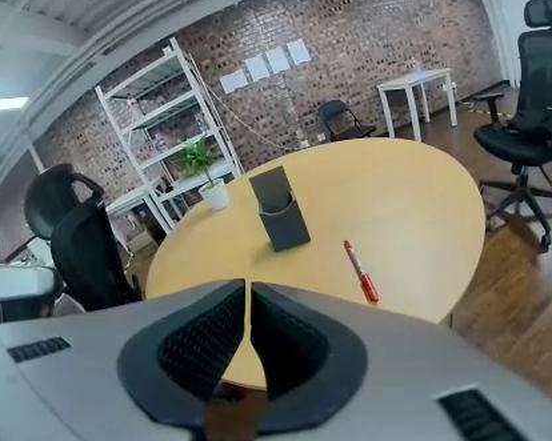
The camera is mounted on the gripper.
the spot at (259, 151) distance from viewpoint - 2.4 metres
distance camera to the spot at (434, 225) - 0.3 metres
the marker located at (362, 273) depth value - 0.3 metres
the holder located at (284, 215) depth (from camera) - 0.4 metres
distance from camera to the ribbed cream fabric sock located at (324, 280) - not in the image
